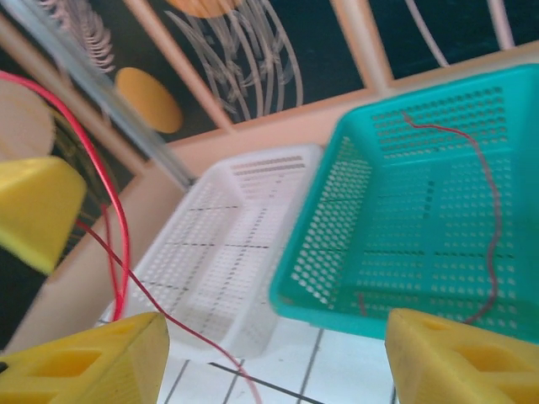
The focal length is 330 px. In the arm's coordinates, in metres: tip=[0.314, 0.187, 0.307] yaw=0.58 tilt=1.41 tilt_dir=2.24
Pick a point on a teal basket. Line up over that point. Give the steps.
Teal basket: at (393, 229)
Going straight down, the gripper lands: below the image
Error right in the image ≈ 0.035 m
Error up in the image ≈ 0.291 m
Image right, in the arm's axes = (cos(yaw), sin(yaw)) = (cos(0.58), sin(0.58)) = (0.836, 0.548)
Image up, in the arm's axes = (-sin(yaw), cos(yaw)) = (-0.548, 0.836)
Move = error right × image right + error up × image up = 0.035 × (0.836, 0.548) + 0.291 × (-0.548, 0.836) = (-0.130, 0.262) m
Target = tip + move = (0.314, 0.187) + (-0.130, 0.262) = (0.184, 0.449) m
Distance to move = √((-0.130)² + 0.262²) = 0.292 m
Lined up already (within 0.02 m)? 0.292 ≥ 0.02, so no
